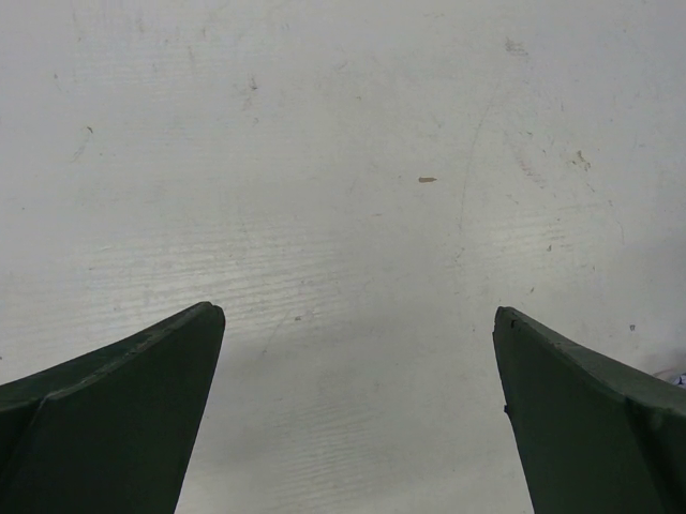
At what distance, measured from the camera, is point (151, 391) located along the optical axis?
10.6 cm

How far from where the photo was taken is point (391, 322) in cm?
28.7

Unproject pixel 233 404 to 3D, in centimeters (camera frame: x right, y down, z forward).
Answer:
(-6.1, 8.2, 26.2)

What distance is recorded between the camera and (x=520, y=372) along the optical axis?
119 millimetres

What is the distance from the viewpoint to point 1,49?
0.874 ft

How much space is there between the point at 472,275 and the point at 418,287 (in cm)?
3.9

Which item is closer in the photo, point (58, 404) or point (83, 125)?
point (58, 404)

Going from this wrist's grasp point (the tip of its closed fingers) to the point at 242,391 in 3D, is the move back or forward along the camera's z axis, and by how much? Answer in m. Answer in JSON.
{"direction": "forward", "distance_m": 0.115}

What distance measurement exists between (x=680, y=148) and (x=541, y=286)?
0.178 meters

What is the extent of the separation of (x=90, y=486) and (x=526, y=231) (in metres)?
0.295

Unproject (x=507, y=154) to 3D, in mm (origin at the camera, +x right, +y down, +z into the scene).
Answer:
(117, -72, 321)

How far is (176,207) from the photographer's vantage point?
272 millimetres

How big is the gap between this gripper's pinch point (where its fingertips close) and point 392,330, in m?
0.142

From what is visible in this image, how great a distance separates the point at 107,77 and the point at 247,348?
0.176m

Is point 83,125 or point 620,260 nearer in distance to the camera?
point 83,125

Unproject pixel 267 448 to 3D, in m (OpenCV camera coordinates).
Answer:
(-0.042, 0.108, 0.262)

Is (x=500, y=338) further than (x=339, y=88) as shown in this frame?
No

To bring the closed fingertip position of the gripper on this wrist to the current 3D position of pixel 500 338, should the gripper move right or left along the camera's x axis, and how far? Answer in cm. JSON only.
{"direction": "right", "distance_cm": 4.5}

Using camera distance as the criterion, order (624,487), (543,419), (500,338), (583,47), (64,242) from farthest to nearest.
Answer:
(583,47) > (64,242) > (500,338) > (543,419) > (624,487)

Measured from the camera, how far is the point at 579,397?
84 millimetres

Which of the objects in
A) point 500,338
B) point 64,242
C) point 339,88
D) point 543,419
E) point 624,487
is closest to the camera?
point 624,487

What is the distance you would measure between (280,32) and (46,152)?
155 mm

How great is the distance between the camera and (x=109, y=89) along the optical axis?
275 mm

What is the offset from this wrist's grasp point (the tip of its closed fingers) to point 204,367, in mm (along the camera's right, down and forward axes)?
(-45, 14, -12)

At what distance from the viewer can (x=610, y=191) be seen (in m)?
0.335

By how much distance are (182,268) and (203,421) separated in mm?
86

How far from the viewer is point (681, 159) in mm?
354
